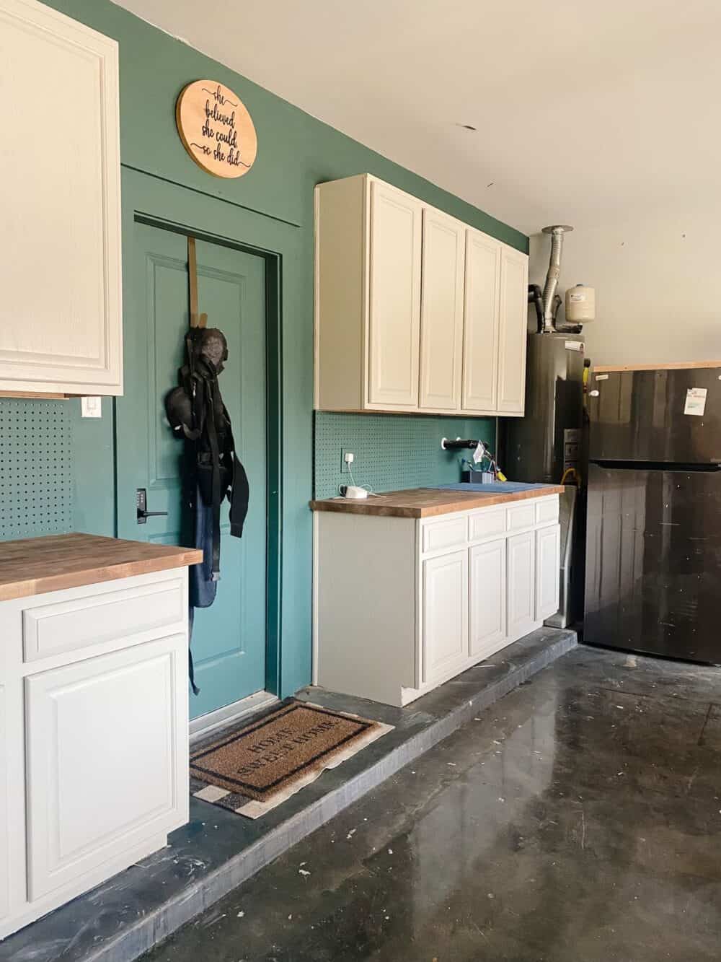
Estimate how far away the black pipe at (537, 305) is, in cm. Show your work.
Endpoints: (533, 283), (537, 333)
Physical size ≈ 34.3 cm
Apparent size = sqrt((537 - 533)^2 + (333 - 283)^2) = 50 px
Focal length ≈ 720 px
Depth = focal length * physical size / apparent size = 720 * 34.3 / 50 = 493.9 cm
